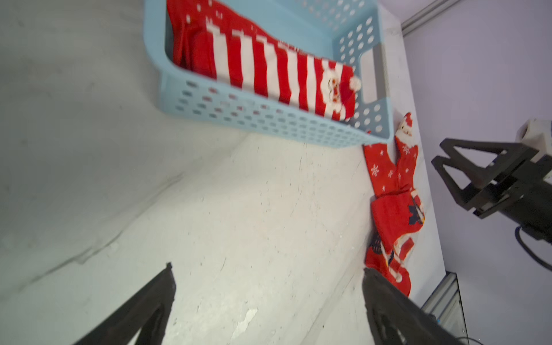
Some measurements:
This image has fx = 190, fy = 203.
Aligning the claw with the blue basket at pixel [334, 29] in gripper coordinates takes 11 centimeters right and 14 centimeters up.
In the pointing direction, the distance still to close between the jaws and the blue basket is 33 centimeters.
